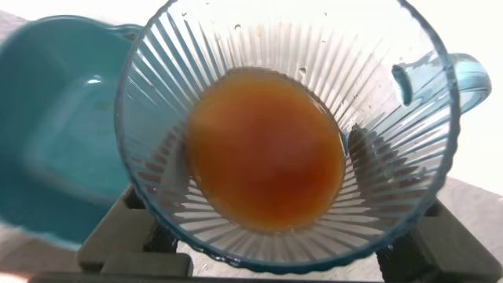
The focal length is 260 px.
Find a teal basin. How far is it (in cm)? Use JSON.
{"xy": [64, 176], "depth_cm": 29.9}
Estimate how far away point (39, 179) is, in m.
0.284
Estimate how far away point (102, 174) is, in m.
0.311
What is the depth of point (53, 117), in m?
0.311
